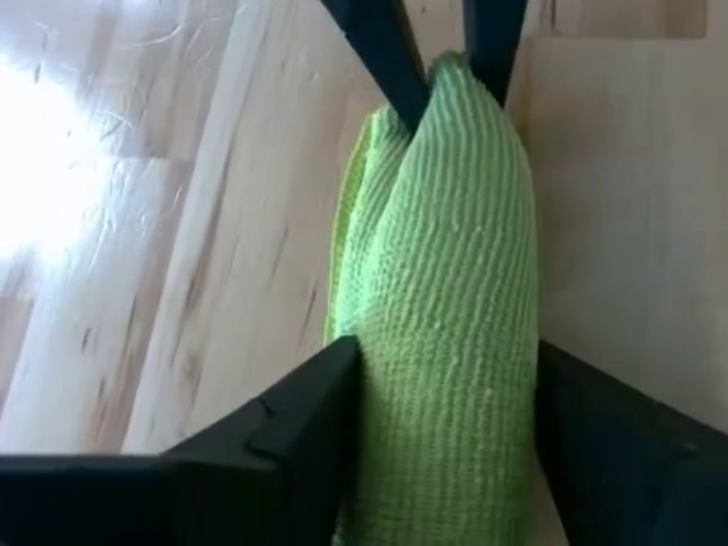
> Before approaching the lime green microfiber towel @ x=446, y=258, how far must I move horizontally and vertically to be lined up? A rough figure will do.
Left by 0.00 metres / up by 0.03 metres.
